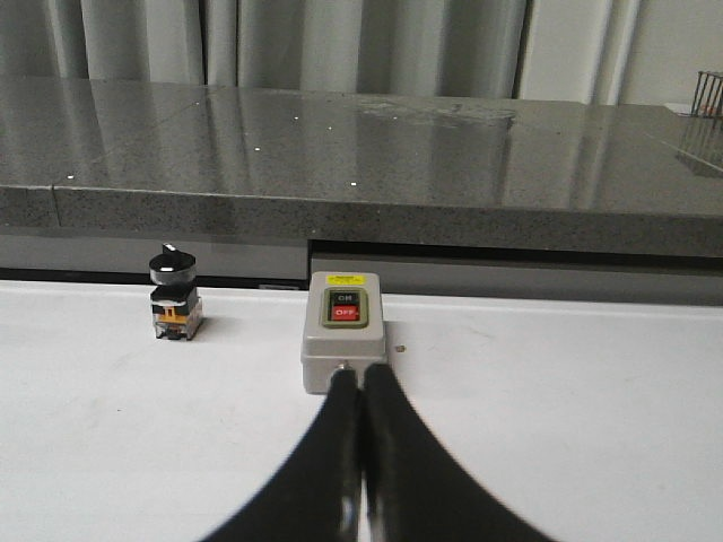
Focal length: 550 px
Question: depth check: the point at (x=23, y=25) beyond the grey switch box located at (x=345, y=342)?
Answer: yes

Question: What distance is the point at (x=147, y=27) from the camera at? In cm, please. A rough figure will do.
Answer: about 103 cm

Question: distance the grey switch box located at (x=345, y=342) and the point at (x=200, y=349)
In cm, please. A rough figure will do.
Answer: about 13 cm

